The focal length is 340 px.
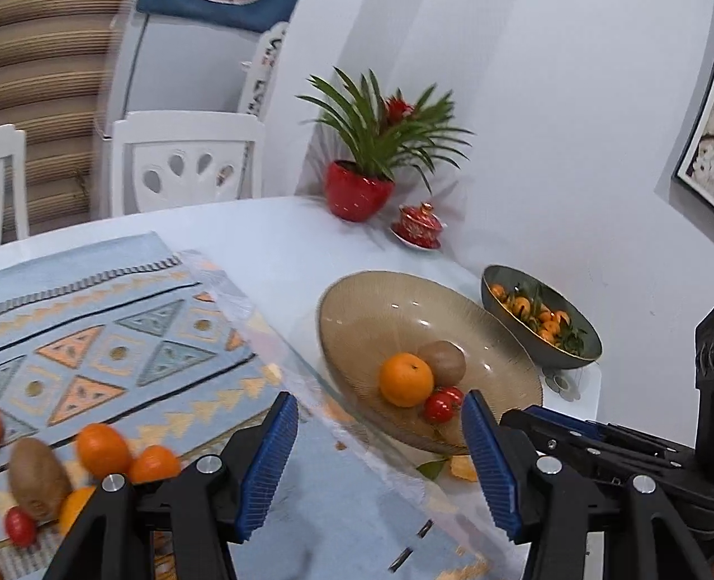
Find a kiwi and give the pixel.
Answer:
(38, 477)

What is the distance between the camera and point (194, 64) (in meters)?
0.842

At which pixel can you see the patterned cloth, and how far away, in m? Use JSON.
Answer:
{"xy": [116, 312], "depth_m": 0.304}

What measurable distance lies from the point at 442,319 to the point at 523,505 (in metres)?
0.414

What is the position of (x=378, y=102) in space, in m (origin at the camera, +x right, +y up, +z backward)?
(0.041, 0.410, -0.673)

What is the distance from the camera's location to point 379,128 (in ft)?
2.194

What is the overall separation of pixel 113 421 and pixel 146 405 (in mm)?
35

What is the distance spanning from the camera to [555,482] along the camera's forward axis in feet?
0.198

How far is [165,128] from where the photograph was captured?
0.556 m

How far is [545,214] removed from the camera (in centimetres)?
62.6

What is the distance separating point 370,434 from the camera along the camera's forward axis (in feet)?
0.998

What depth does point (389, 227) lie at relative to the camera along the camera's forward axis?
2.689ft

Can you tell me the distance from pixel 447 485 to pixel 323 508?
132 mm

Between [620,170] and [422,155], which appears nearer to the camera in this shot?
[620,170]

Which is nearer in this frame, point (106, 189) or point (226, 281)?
point (226, 281)

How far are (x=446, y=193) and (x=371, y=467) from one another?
65.1 cm

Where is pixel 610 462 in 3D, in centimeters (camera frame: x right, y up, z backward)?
(10.4, -7.0, -10.0)

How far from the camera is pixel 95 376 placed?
241 millimetres

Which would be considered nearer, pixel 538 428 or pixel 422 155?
pixel 538 428
